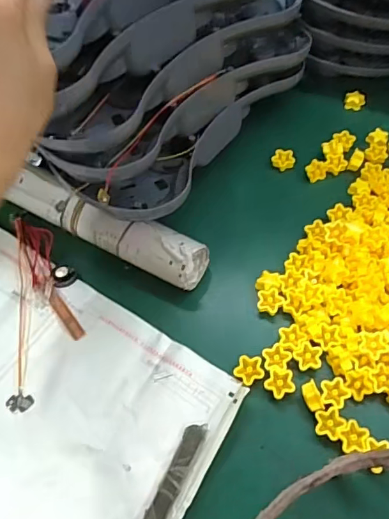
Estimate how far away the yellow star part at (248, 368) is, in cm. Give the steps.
Edge pixels: (232, 371), (265, 371)
True span ≈ 3.0 cm
Span in the image = 265 − 232 = 33 px
Focal length ≈ 470 px
Distance = focal length × true span ÷ span in the image = 470 × 3.0 ÷ 33 = 42.7 cm
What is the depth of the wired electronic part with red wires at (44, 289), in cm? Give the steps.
Edge pixels: (23, 218), (15, 412)
True span ≈ 19.0 cm
Span in the image = √((23 − 15)² + (412 − 218)²) = 194 px
Distance = focal length × true span ÷ span in the image = 470 × 19.0 ÷ 194 = 46.0 cm
